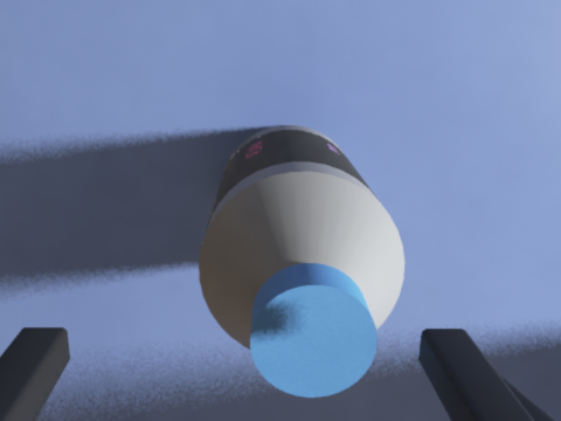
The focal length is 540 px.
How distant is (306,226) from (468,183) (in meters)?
0.142

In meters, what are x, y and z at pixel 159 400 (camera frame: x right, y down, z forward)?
(-0.066, 0.103, 0.293)

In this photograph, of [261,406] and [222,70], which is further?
[261,406]

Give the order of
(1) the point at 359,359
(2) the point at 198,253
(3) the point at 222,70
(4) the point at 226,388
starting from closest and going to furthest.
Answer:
(1) the point at 359,359
(3) the point at 222,70
(2) the point at 198,253
(4) the point at 226,388

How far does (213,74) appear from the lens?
0.243m

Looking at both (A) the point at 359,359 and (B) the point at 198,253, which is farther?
(B) the point at 198,253

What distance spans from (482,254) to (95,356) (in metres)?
0.205

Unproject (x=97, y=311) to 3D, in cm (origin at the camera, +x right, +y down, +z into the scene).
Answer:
(-9.4, 5.2, 27.6)

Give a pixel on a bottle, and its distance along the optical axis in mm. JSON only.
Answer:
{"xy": [300, 261], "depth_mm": 140}

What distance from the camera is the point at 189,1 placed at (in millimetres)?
234

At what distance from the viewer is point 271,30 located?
0.784 feet

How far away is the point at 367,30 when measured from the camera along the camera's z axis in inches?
9.47

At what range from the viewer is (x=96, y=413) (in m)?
0.294

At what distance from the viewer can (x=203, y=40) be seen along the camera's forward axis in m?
0.239

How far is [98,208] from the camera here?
0.853 ft

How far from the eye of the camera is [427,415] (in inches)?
11.82

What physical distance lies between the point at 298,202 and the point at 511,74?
0.149m

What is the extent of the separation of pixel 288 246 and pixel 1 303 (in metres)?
0.198
